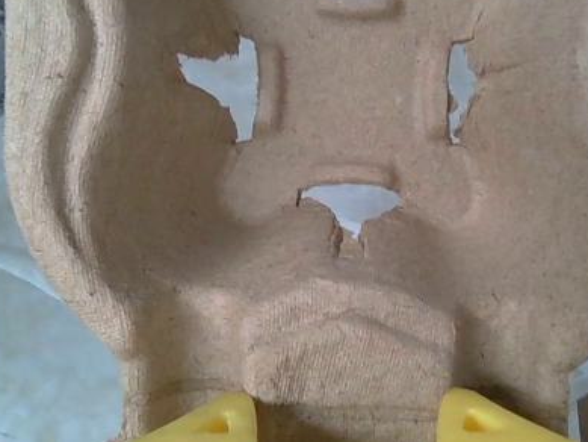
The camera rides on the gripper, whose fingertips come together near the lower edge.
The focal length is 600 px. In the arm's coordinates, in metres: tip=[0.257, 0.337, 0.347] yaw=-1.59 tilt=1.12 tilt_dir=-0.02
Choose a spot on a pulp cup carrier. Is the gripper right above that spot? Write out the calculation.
Pulp cup carrier: at (345, 61)
Where the gripper would land: (349, 428)
Offset right in the picture: about 0.000 m
Offset up in the picture: about 0.073 m
Picture right, in the arm's axes = (cos(yaw), sin(yaw)) = (cos(-1.59), sin(-1.59)) = (-0.019, -1.000)
Picture up, in the arm's axes = (-sin(yaw), cos(yaw)) = (1.000, -0.019)
Move = offset right * picture right + offset up * picture up = 0.000 * (-0.019, -1.000) + 0.073 * (1.000, -0.019) = (0.073, -0.001) m
New position = tip + move = (0.257, 0.337) + (0.073, -0.001) = (0.330, 0.336) m
Length of the move = sqrt(0.073^2 + (-0.001)^2) = 0.073 m
Lined up (within 0.02 m)? 0.073 >= 0.02, so no
